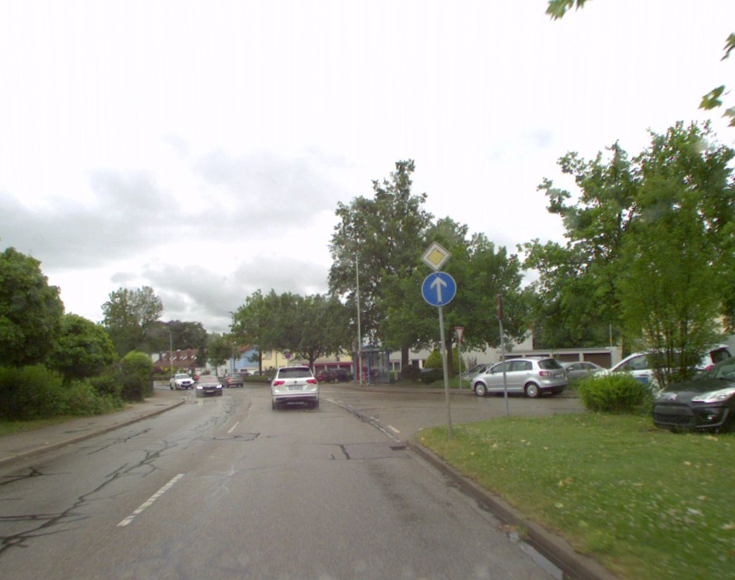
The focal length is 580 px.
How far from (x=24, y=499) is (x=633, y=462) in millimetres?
7288

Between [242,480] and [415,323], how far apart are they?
942 inches

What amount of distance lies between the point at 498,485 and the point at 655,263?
9134 mm

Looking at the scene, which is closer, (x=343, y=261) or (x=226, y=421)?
(x=226, y=421)

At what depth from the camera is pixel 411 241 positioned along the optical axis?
38491 mm

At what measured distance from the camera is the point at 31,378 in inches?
698

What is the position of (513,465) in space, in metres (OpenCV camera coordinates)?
(1.74, 2.11, 7.08)

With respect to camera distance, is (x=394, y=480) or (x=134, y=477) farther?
(x=134, y=477)

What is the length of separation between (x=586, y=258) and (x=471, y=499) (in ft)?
74.7

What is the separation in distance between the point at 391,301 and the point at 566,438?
24521 millimetres

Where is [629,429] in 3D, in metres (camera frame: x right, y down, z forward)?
(4.37, 2.37, 10.22)

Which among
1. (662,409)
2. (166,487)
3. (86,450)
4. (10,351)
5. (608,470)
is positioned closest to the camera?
(608,470)

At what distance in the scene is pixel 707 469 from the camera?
6216 mm

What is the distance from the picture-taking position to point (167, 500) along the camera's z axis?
251 inches

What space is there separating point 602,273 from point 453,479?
20.1 meters

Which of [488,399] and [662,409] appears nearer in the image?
[662,409]

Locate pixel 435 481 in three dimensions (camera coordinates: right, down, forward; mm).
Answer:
(825, 2379, 7181)

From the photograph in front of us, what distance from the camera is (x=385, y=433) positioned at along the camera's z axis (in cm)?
1264

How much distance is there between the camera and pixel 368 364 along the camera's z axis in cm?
3994

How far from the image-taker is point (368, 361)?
144 feet

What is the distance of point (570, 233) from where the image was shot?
30.4m

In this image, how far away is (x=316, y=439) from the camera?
11834 mm

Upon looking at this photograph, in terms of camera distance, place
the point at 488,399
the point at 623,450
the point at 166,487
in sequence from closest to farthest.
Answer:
the point at 166,487, the point at 623,450, the point at 488,399
